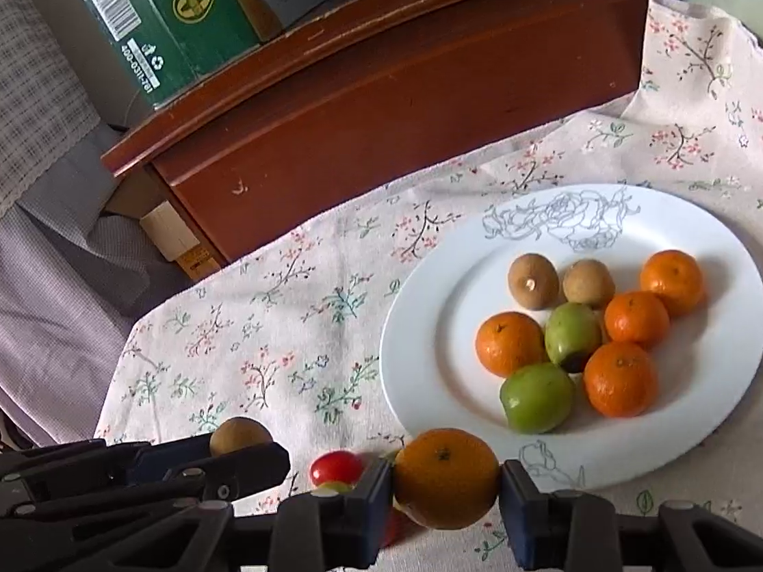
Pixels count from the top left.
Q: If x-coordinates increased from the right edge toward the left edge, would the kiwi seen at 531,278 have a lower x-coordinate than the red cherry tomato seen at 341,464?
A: yes
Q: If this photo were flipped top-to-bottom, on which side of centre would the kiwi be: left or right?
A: right
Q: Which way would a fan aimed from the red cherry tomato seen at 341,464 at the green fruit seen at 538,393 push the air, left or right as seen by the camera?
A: right
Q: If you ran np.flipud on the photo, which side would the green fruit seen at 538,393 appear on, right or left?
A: right
